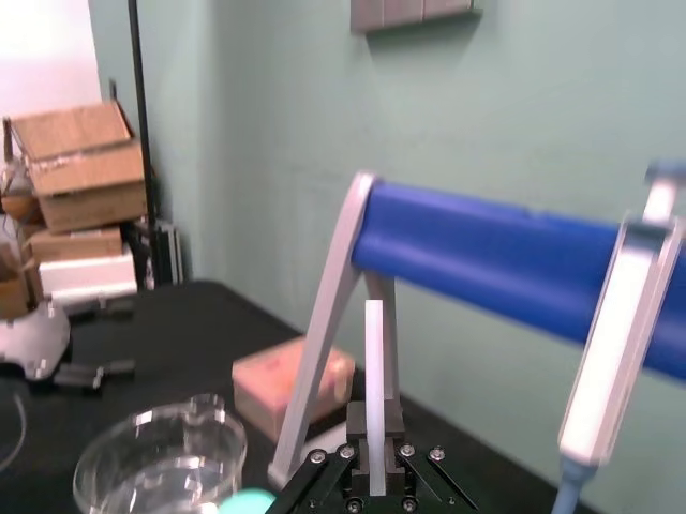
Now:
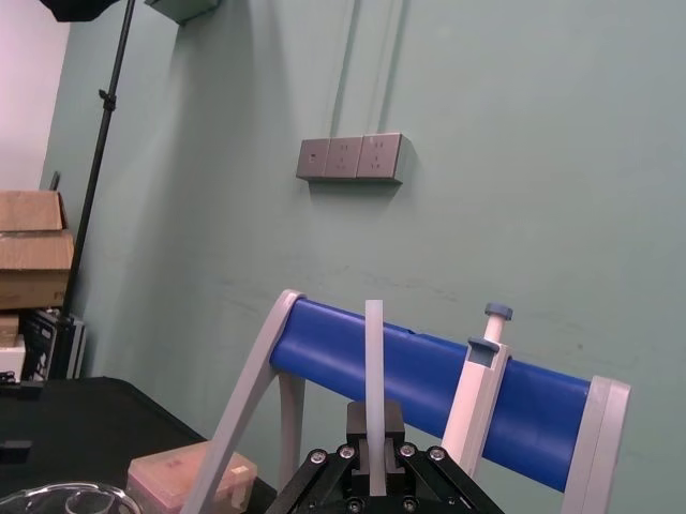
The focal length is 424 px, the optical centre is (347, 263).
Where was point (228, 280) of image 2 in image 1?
[297, 166]
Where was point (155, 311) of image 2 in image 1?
[234, 207]
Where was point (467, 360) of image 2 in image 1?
[621, 251]
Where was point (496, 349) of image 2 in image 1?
[668, 234]
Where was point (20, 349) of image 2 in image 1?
[129, 257]
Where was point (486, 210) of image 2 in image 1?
[603, 27]
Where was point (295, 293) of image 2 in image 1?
[369, 177]
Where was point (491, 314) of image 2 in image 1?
[658, 180]
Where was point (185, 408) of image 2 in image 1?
[280, 296]
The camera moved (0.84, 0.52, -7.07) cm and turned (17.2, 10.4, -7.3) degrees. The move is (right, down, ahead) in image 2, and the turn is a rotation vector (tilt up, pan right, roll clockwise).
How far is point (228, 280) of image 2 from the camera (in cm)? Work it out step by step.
Same point in image 1: (297, 166)
Lens distortion: small
Corrected for the turn = (297, 166) rotated by (-17.2, -10.4, 7.3) degrees = (223, 283)
Shift in x = 223 - 228 = -5 px, too small to triangulate
Depth: about 111.9 cm
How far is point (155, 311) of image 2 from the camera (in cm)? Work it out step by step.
Same point in image 1: (234, 207)
Lens distortion: small
Corrected for the turn = (234, 207) rotated by (-17.2, -10.4, 7.3) degrees = (146, 316)
Shift in x = 146 - 155 = -9 px, too small to triangulate
Depth: about 133.6 cm
